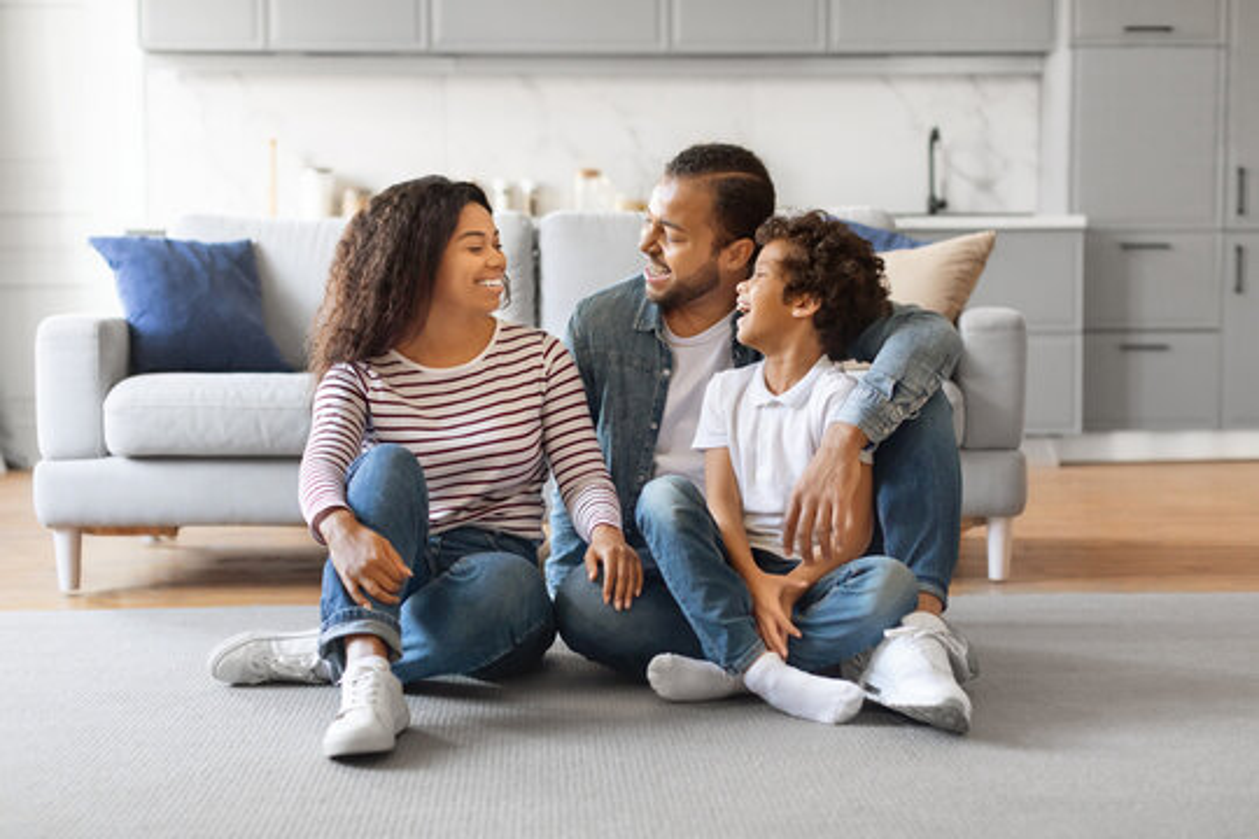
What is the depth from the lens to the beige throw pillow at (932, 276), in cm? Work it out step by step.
Edge pixels: (881, 257), (990, 257)
True span parallel to the image plane: about 23.0 cm
Span in the image = 990 - 881 = 109 px
Focal length: about 1480 px
Depth = focal length * true span / span in the image = 1480 * 23.0 / 109 = 312.3 cm
